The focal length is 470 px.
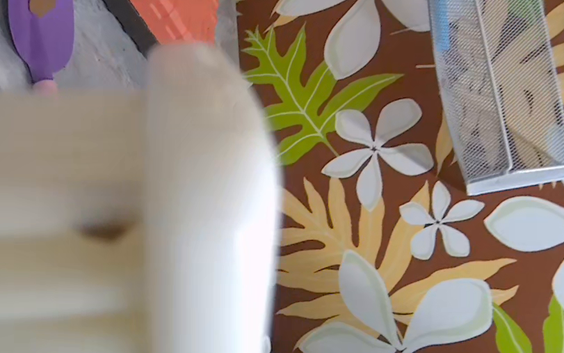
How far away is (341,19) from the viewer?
78.1 cm

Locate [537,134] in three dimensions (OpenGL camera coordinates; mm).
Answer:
(300, 42, -682)

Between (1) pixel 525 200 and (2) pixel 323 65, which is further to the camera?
(2) pixel 323 65

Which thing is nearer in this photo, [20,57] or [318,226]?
[20,57]

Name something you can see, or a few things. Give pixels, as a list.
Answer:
- white brush [81, 287]

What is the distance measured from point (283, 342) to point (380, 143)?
12.45 inches

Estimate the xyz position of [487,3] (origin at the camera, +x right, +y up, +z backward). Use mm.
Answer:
(250, 203, -715)

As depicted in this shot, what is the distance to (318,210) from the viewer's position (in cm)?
75.3

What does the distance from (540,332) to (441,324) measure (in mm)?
106

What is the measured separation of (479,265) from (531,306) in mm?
71

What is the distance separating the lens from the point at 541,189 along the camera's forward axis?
26.66 inches

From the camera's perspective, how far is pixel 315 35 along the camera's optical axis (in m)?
0.789

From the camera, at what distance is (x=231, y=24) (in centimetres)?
72.4

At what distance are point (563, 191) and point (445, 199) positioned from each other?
0.407 feet

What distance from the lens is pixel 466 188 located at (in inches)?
27.65

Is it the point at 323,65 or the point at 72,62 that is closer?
the point at 72,62

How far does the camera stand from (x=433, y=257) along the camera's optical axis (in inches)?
27.61

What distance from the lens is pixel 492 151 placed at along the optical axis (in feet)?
2.117
